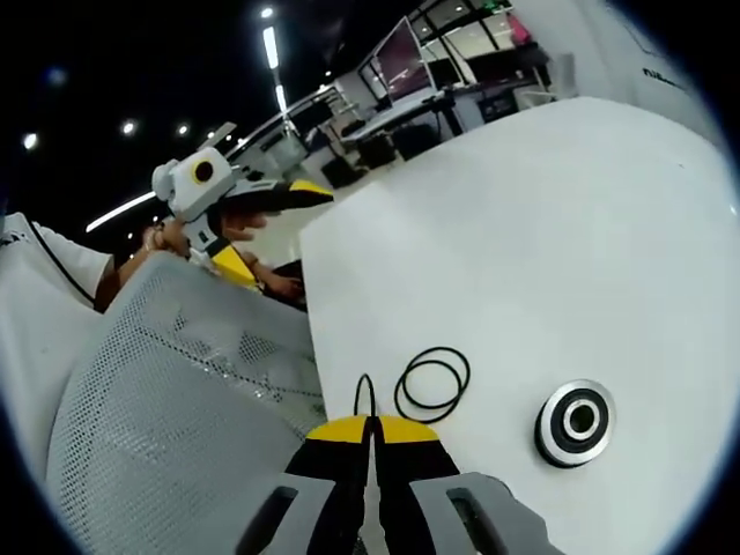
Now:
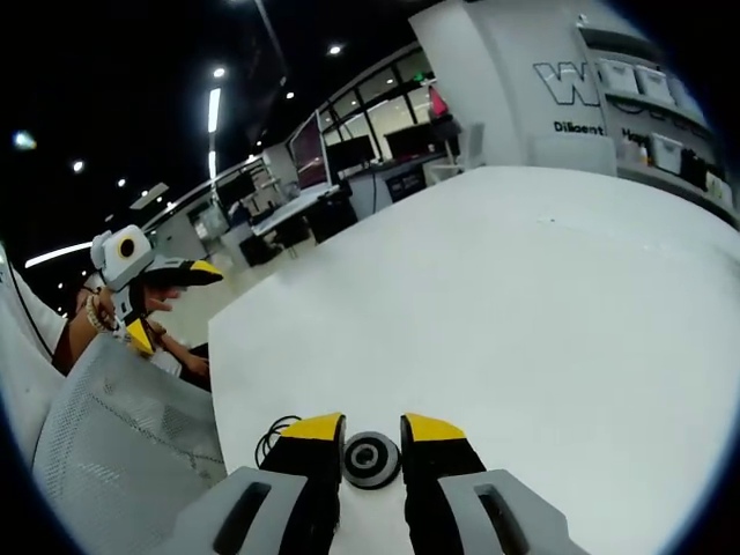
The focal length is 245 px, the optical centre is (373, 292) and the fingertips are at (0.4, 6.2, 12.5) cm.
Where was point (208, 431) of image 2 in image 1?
[303, 356]
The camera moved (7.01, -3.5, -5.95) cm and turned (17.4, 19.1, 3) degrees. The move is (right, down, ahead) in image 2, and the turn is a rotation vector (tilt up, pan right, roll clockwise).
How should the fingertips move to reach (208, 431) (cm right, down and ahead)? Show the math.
In image 1: (303, 356)
Lens distortion: too large to triangulate
Depth by eye ~ 21.6 cm
Right of the camera ~ -20.4 cm
Down from the camera ~ 17.2 cm
From the fingertips = (right, down, depth) - fingertips = (-20.4, 17.2, 21.6) - (0.4, 6.2, 12.5) = (-20.8, 11.0, 9.1) cm
Between the fingers? no
